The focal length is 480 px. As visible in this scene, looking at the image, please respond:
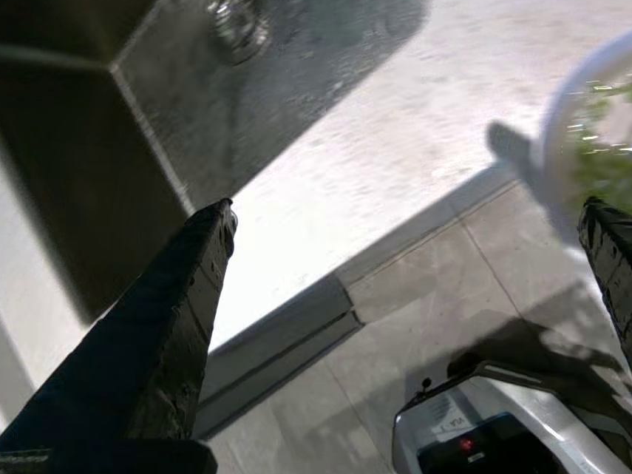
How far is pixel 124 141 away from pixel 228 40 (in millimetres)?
238

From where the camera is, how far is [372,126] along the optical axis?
0.319m

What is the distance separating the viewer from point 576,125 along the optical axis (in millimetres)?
237

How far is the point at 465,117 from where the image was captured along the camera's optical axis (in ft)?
0.939

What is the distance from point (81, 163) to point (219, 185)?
184 mm

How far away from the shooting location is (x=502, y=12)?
263mm

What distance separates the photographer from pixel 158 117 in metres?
0.747

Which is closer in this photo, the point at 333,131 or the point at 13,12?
the point at 333,131

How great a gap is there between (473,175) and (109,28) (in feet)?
1.989

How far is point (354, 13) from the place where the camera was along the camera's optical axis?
1.770ft

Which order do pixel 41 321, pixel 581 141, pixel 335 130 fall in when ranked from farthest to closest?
1. pixel 41 321
2. pixel 335 130
3. pixel 581 141

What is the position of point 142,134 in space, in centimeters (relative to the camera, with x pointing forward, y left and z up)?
(76.9, 26.6, 15.8)

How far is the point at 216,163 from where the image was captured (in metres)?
0.704

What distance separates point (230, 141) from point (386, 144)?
0.408 m

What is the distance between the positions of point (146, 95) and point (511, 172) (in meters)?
0.628

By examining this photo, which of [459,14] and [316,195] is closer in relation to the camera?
[459,14]

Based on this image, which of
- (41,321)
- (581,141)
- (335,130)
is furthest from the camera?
(41,321)

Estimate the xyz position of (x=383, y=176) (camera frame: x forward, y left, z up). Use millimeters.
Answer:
(321, -46, 41)

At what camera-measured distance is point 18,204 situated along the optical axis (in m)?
0.603

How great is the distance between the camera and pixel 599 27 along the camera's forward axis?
0.236 m

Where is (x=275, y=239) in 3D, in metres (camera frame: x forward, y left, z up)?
(0.372, 0.030, -0.002)

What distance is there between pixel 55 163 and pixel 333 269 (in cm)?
49.1

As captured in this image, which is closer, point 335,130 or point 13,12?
point 335,130
